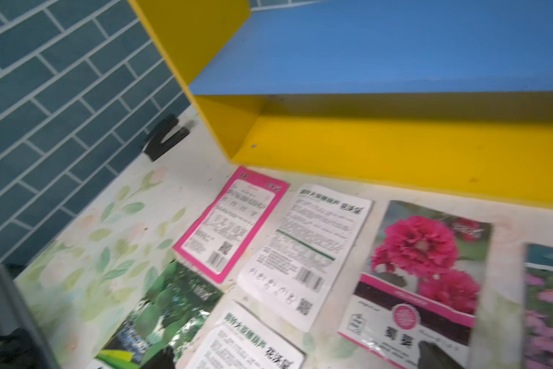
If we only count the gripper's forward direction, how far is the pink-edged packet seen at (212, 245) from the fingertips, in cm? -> 25.2
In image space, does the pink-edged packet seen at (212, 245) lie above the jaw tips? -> yes
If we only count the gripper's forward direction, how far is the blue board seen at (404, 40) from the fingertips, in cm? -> 24.8
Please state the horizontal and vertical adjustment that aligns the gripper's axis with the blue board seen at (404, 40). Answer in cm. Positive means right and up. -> [11.9, 12.6]
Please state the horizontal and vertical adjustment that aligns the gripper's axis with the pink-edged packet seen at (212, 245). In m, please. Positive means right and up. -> [-0.121, -0.119]
